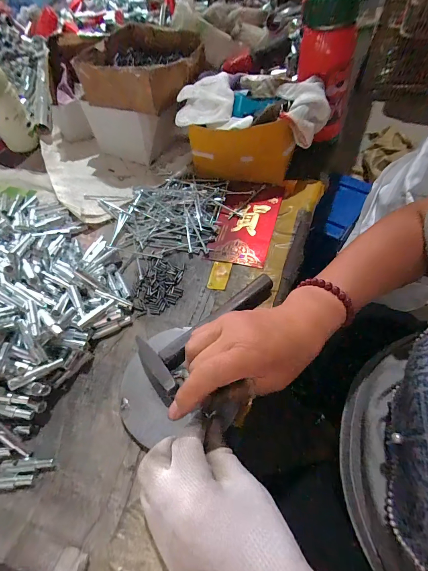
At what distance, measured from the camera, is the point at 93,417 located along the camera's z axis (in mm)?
302

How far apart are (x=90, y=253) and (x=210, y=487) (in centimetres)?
34.7

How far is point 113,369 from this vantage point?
1.087 ft

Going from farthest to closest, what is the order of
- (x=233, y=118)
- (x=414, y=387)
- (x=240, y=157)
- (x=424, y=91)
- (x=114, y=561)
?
1. (x=424, y=91)
2. (x=240, y=157)
3. (x=233, y=118)
4. (x=414, y=387)
5. (x=114, y=561)

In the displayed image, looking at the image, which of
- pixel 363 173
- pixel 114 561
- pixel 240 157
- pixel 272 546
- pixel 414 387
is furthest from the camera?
pixel 363 173

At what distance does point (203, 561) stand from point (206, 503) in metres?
0.034

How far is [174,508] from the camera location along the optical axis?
0.202 metres

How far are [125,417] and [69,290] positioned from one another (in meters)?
0.170

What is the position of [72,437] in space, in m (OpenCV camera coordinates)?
(-0.143, 0.154, 0.294)

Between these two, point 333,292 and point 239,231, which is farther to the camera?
point 239,231

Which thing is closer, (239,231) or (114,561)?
(114,561)

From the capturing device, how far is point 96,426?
29.7 centimetres

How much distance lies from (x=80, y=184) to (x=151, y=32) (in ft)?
0.965

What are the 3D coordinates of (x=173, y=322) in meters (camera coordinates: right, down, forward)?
(-0.049, 0.045, 0.355)

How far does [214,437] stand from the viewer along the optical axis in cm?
26.0

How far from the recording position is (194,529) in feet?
0.631

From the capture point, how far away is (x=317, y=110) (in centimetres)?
41.1

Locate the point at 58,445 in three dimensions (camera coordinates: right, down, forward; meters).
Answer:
(-0.156, 0.160, 0.290)

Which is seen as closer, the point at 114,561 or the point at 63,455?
the point at 114,561

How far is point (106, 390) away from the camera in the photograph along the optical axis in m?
0.317

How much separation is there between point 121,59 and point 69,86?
150 millimetres

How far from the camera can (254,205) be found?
446 mm

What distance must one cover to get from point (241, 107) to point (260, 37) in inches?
11.18
